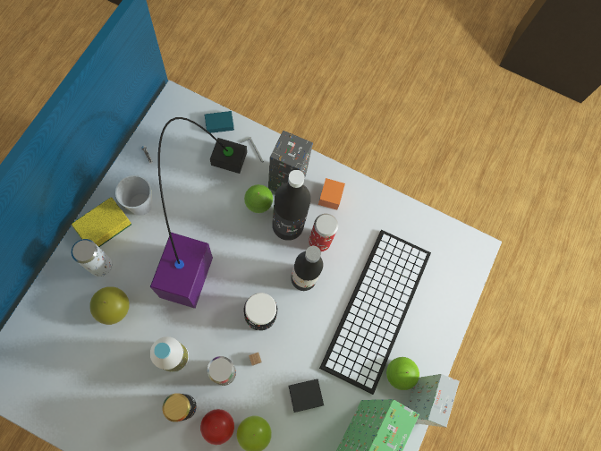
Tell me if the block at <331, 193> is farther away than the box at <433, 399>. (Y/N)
Y.
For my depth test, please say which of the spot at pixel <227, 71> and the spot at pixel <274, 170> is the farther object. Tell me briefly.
The spot at pixel <227, 71> sits farther back.
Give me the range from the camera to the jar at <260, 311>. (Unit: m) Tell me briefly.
That's 1.18 m.
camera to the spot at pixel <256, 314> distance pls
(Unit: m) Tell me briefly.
Roughly 1.18 m.
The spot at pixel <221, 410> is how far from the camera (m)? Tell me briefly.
The spot at pixel <221, 410> sits about 1.17 m away.
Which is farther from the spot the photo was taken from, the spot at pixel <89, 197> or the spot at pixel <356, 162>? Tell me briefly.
My answer is the spot at pixel <356, 162>.
